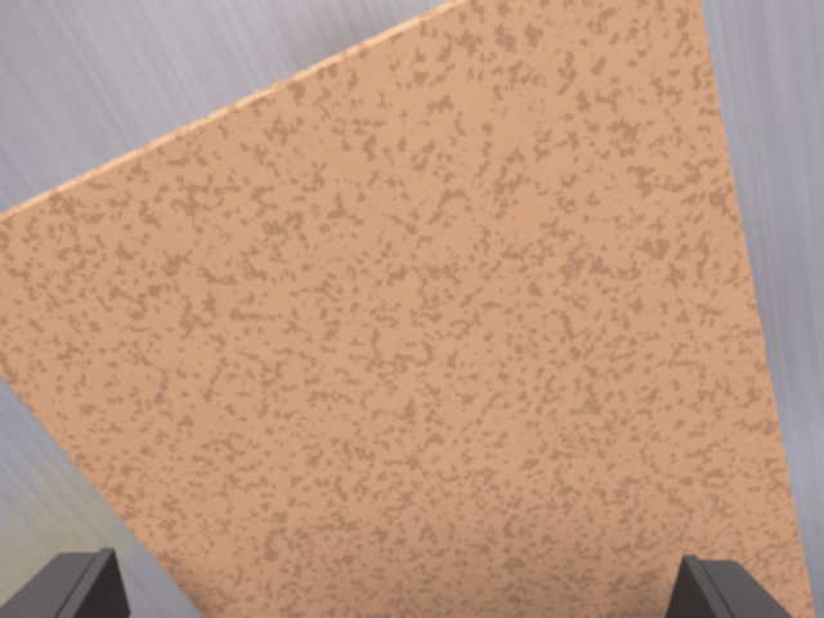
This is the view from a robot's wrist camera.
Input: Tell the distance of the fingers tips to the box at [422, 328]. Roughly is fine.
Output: That's about 4 cm.
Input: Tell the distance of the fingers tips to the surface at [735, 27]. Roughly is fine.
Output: That's about 12 cm.
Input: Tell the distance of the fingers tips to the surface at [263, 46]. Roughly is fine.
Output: That's about 10 cm.
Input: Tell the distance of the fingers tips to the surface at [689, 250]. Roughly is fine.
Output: That's about 7 cm.
